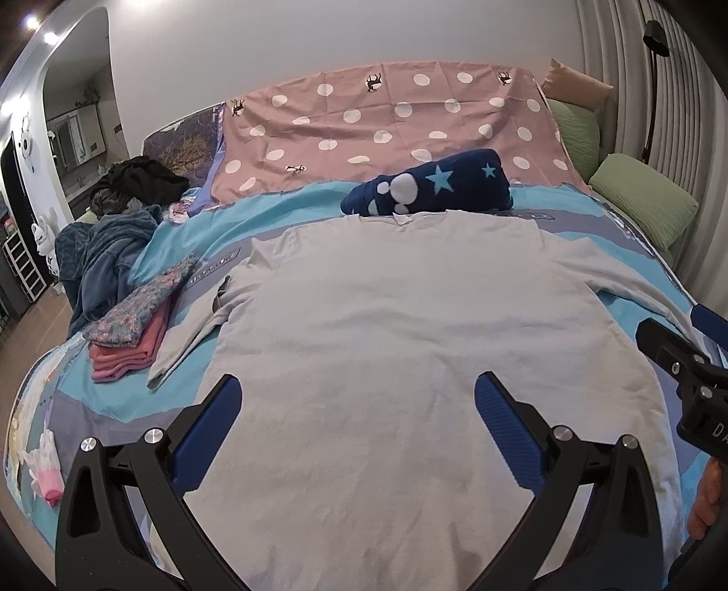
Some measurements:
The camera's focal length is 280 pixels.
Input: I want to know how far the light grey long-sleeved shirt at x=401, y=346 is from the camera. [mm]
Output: Approximately 250 mm
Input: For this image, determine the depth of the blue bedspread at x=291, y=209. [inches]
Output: Approximately 26 in
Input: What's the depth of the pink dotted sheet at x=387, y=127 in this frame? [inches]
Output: Approximately 36 in
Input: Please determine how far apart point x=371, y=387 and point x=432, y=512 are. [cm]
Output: Approximately 11 cm
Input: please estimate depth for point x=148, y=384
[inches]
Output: Approximately 13 in
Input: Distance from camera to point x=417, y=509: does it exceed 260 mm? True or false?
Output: False
